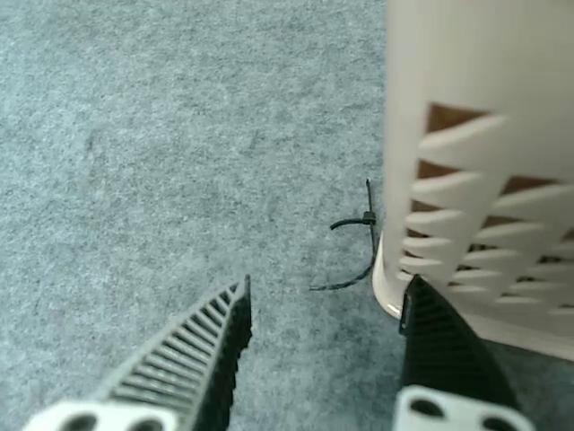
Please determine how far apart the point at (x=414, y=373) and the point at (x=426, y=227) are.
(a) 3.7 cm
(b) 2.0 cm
(a)

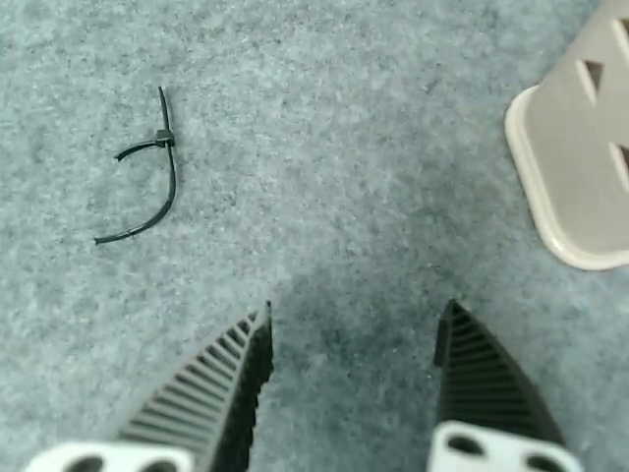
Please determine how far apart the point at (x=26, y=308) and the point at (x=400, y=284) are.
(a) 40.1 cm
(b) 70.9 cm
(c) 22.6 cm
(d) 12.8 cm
(d)

